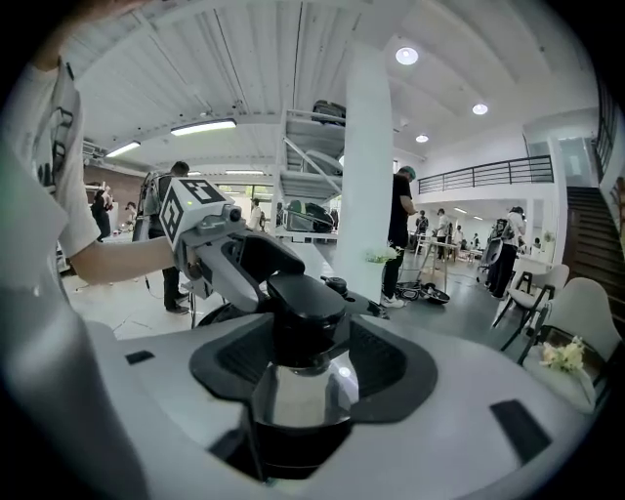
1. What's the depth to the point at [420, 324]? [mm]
1129 mm.
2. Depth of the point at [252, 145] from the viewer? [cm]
315.4 cm.
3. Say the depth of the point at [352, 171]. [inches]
30.6 in.
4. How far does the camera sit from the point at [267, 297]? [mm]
129 mm.
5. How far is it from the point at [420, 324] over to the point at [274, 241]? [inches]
64.2 in.
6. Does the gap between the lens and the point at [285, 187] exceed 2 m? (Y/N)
N.
